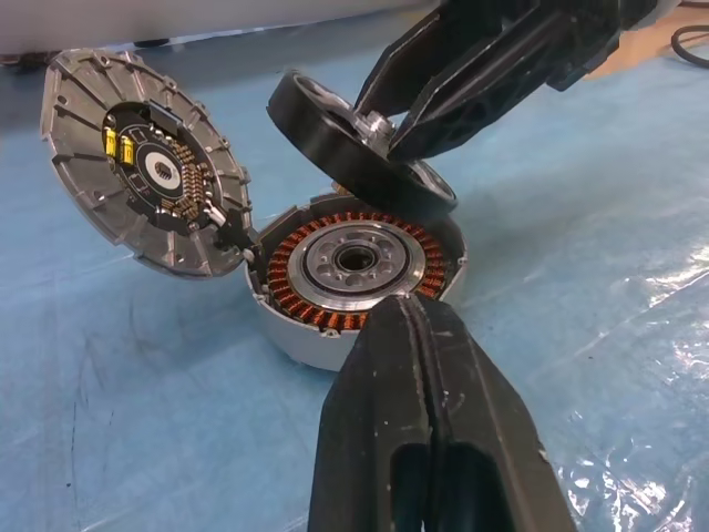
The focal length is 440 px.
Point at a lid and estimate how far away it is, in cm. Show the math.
Pixel: (141, 160)
Edge pixels: (69, 52), (223, 274)
Span in the image = sqrt((223 - 69)^2 + (274 - 52)^2) = 270 px
Actual span ≈ 9.0 cm
Distance = focal length * actual span / span in the image = 440 * 9.0 / 270 = 14.7 cm
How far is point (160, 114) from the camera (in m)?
0.177
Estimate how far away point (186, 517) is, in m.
0.139
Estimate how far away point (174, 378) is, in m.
0.181
